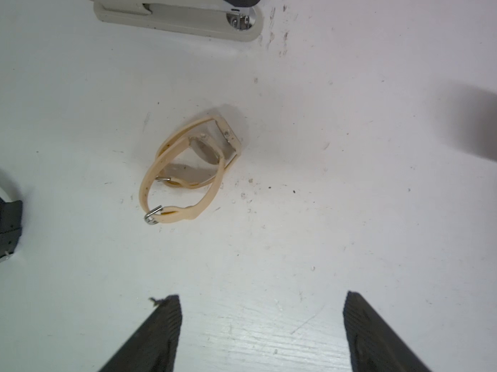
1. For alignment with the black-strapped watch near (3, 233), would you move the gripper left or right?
The black-strapped watch near (3, 233)? left.
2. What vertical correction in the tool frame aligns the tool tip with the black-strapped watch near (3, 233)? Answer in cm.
Shift 3.4 centimeters down.
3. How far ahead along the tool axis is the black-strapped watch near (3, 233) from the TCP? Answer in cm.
8.0 centimeters or so.
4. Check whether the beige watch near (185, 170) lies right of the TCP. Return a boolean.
false
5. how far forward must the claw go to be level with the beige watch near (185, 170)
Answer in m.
I'd say 0.136 meters.
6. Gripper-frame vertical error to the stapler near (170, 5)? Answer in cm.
Move 11.4 centimeters up.
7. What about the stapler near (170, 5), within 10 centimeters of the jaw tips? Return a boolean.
false
